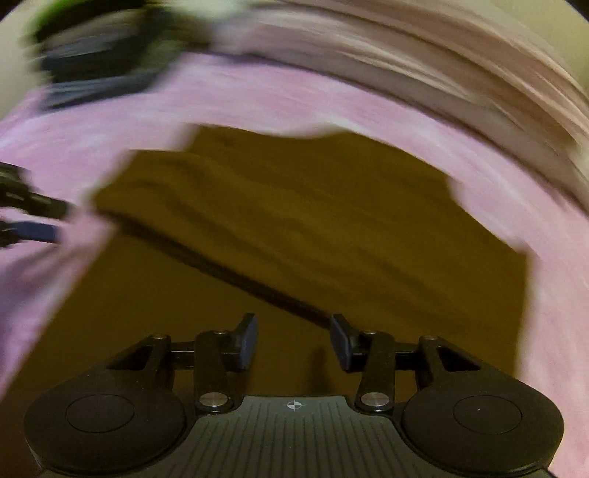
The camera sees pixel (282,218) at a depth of 23.4 cm.
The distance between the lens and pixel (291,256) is 21.9 cm.
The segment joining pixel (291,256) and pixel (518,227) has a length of 32.8 cm.
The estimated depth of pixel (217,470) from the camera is 3.9 cm.
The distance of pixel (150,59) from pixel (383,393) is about 59.0 cm.
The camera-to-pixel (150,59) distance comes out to 36.8 cm.
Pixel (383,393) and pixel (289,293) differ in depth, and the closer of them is pixel (383,393).
